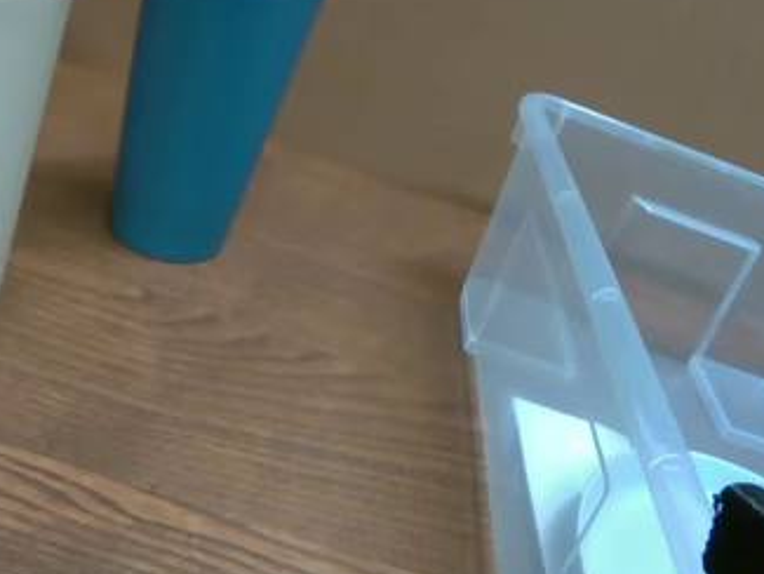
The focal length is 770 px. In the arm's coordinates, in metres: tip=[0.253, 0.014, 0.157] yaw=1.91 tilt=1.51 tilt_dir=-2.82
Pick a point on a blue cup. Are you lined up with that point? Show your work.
Blue cup: at (231, 1)
Spot straight below the gripper: below the image
Gap right in the image ≈ -0.046 m
Gap up in the image ≈ 0.281 m
Image right, in the arm's axes = (cos(yaw), sin(yaw)) = (cos(1.91), sin(1.91)) = (-0.333, 0.943)
Image up, in the arm's axes = (-sin(yaw), cos(yaw)) = (-0.943, -0.333)
Move = gap right · image right + gap up · image up = -0.046 · (-0.333, 0.943) + 0.281 · (-0.943, -0.333) = (-0.250, -0.137) m
Goal = tip + move = (0.253, 0.014) + (-0.250, -0.137) = (0.003, -0.123) m
Length of the move = √((-0.250)² + (-0.137)²) = 0.285 m
Lined up (within 0.02 m)? 0.285 ≥ 0.02, so no
